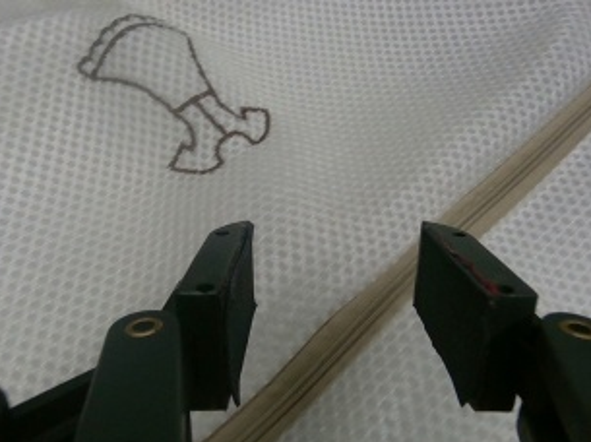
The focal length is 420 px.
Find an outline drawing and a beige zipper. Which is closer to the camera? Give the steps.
Outline drawing: pixel (231, 123), depth ~ 18.6 cm
Beige zipper: pixel (266, 415), depth ~ 12.8 cm
Depths: 12.8 < 18.6
Answer: beige zipper
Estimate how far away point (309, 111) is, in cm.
19.7
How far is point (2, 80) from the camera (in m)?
0.162
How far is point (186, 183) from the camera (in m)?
0.175
